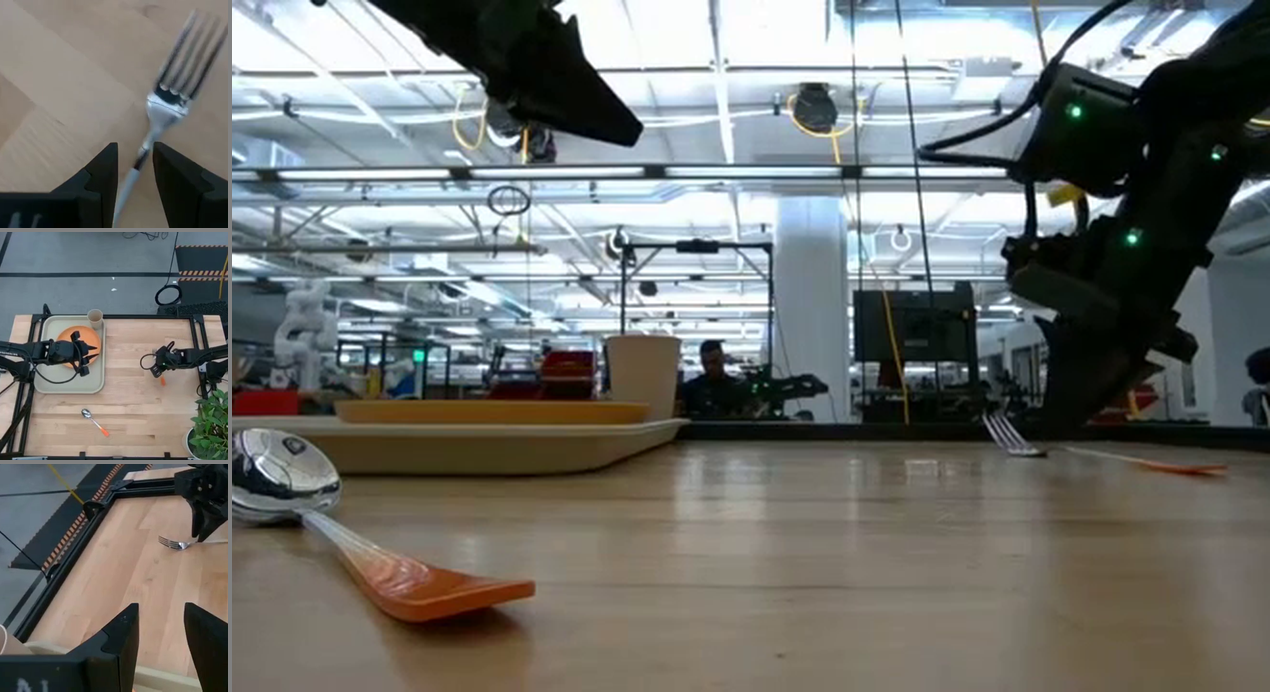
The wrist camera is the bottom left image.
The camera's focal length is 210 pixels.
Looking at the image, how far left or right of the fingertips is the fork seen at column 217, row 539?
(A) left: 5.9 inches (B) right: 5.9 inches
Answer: B
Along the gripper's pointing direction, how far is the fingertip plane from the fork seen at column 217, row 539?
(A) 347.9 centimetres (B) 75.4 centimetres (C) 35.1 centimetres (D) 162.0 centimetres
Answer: C
